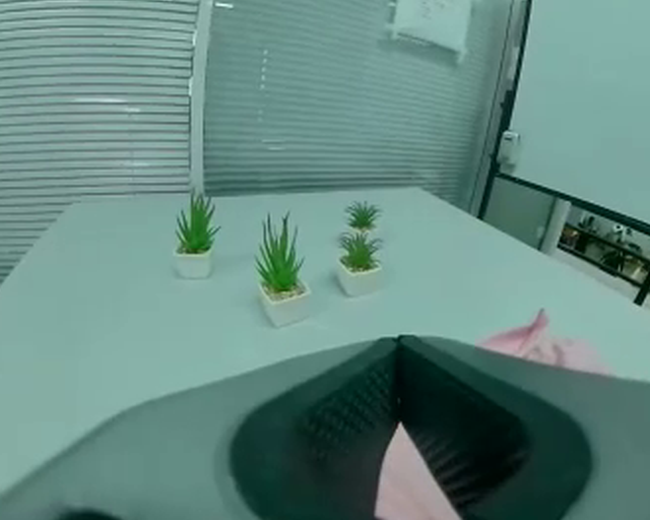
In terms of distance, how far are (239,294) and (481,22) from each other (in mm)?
1201

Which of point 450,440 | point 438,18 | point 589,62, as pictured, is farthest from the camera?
point 438,18

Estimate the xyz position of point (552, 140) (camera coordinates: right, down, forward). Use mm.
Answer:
(735, -367, 733)

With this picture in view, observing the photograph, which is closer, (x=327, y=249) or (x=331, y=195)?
(x=327, y=249)

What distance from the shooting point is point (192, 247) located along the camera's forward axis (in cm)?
43.0

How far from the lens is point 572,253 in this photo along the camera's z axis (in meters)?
1.852

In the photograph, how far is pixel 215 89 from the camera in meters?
0.681

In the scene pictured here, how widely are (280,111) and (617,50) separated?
40.37 inches

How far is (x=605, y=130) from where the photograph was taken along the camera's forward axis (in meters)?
0.574

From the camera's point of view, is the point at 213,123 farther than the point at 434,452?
Yes

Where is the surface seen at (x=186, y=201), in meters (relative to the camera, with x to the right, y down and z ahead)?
(-0.341, -0.130, 0.708)

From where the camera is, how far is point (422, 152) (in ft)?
3.265

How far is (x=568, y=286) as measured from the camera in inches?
18.03

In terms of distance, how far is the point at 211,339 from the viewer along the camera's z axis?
0.357 m

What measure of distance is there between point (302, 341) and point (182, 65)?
697 mm

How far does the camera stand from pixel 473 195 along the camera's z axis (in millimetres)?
1195

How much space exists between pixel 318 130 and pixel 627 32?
0.997 m

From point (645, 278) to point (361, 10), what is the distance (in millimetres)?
2259

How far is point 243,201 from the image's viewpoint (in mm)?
732

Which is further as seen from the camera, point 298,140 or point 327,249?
point 298,140

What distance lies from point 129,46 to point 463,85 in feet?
3.536

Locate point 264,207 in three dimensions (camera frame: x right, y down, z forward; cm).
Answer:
(-14.6, -12.2, 71.6)

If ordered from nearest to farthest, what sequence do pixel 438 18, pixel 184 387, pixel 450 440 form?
pixel 450 440 → pixel 184 387 → pixel 438 18
